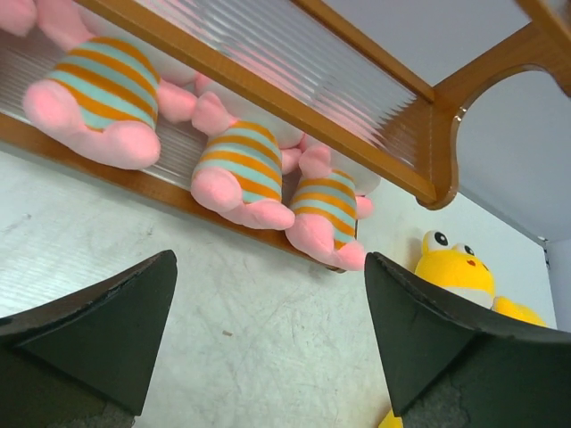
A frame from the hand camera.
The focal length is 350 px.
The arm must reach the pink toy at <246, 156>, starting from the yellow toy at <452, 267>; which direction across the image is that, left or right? left
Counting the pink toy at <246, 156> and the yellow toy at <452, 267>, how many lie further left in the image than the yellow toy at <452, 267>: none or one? one
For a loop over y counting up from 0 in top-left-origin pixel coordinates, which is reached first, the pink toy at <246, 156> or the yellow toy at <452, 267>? the pink toy
